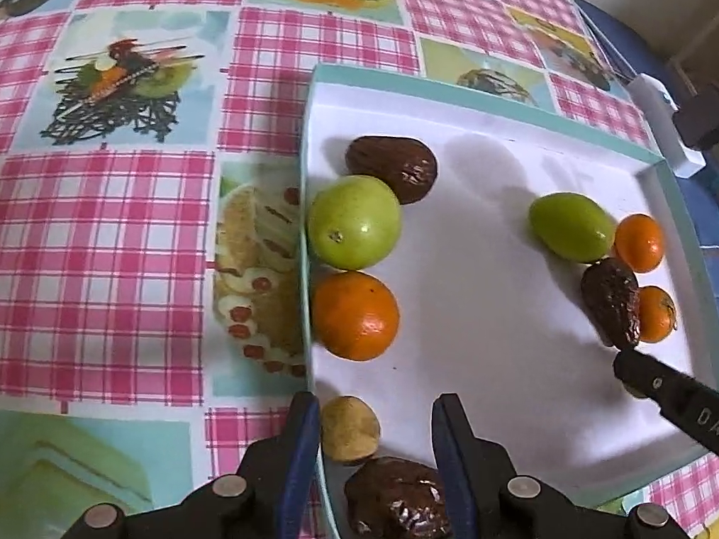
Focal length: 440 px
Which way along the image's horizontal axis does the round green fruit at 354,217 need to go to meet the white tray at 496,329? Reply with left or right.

right

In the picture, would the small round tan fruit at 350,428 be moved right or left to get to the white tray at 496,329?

right

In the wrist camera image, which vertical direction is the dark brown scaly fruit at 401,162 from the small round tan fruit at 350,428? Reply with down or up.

up

